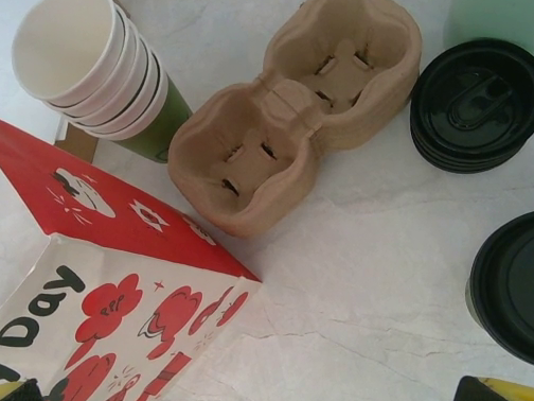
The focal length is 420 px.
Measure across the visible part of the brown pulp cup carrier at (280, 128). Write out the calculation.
Actual span: about 21.2 cm
Endpoints: (198, 211), (401, 8)
Span in pixels = sqrt((401 - 198)^2 + (211 - 8)^2) = 287 px
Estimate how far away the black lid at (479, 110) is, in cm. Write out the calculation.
Actual span: about 9.6 cm
Endpoints: (479, 40), (479, 171)
Span in pixels = 171 - 40 = 131 px
Distance from the camera = focal length * actual span / span in pixels = 420 * 9.6 / 131 = 30.8 cm
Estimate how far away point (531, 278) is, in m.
0.219
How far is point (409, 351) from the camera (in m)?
0.341
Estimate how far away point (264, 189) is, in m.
0.313
